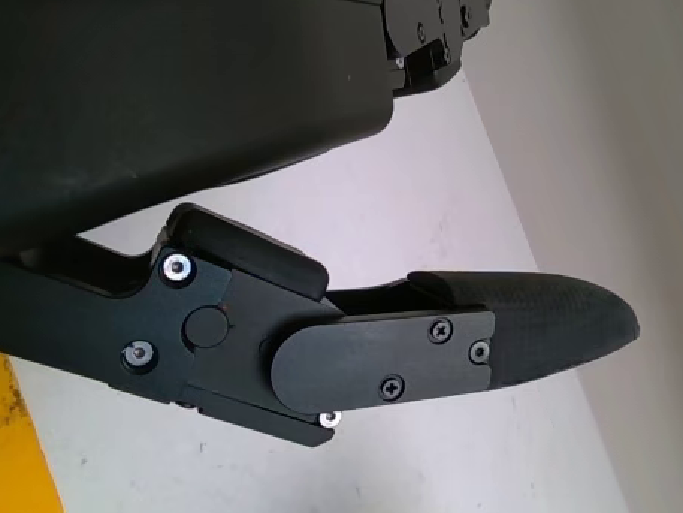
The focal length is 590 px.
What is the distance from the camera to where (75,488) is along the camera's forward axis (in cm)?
14.7

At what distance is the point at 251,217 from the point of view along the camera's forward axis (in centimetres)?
23.4

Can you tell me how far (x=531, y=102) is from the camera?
20.51 inches

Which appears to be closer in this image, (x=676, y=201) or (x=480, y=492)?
(x=480, y=492)

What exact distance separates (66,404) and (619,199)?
51.4cm

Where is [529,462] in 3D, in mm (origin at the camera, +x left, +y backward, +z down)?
(-133, -413, 146)

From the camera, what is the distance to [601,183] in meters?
0.535

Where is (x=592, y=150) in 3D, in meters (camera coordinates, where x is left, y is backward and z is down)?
(-0.226, -0.525, -0.095)

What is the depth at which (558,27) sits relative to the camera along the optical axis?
19.26 inches

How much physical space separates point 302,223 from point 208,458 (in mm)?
113

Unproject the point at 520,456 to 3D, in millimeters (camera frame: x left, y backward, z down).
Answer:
(-123, -402, 138)

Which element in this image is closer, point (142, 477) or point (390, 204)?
point (142, 477)

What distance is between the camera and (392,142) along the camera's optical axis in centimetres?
35.4

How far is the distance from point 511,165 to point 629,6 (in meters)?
0.158

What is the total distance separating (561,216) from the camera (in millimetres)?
559

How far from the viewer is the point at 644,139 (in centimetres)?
50.5

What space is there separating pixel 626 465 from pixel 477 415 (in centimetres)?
38.1

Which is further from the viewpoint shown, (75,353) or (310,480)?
(310,480)

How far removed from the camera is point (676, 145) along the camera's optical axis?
498 millimetres

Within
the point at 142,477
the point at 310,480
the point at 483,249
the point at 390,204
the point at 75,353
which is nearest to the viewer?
the point at 75,353

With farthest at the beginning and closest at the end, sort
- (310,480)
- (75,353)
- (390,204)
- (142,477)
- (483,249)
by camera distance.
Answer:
(483,249) > (390,204) > (310,480) > (142,477) > (75,353)

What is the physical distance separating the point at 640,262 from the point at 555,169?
0.125 metres

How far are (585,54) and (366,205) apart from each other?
299 mm
